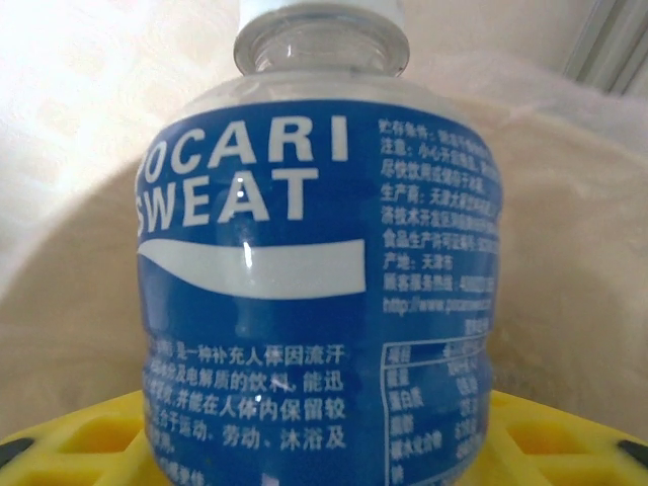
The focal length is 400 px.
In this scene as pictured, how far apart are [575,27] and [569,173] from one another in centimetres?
20.0

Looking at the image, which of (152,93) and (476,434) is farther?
(152,93)

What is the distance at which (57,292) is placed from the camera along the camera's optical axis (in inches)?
6.00

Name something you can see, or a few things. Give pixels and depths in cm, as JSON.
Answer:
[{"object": "blue-labelled bottle", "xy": [313, 273], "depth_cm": 5.2}]

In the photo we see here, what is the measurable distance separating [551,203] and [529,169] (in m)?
0.02

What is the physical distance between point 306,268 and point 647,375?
17.8 centimetres

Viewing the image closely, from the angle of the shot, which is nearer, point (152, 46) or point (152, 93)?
point (152, 46)

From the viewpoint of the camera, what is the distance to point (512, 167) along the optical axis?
0.17 meters

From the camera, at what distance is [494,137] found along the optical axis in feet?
0.56

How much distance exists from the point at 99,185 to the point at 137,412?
0.12m

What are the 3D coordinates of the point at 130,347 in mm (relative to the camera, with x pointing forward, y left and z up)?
(180, 88, -46)

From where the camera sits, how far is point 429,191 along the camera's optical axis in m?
0.06

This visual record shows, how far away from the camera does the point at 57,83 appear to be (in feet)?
0.77

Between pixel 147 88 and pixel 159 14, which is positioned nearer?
pixel 159 14

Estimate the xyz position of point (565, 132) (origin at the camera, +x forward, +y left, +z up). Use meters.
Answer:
(0.157, -0.096, 0.046)

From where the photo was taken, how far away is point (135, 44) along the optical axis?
0.23 m

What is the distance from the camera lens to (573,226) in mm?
165

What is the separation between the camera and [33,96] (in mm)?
237
